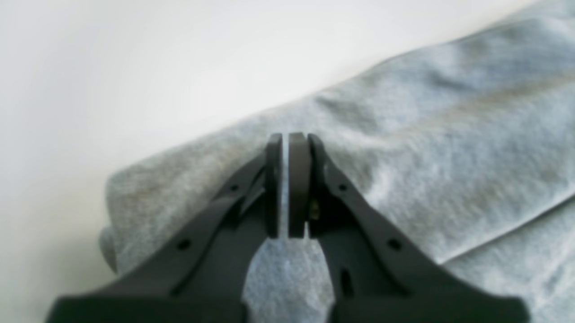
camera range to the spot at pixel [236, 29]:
13.6 cm.
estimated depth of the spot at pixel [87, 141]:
15.1 cm.
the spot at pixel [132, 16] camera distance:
14.7 cm.
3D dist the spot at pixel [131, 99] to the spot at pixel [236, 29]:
7.6 cm.
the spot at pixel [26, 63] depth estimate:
15.9 cm.
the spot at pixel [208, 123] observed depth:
13.7 cm.
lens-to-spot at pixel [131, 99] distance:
14.6 cm.
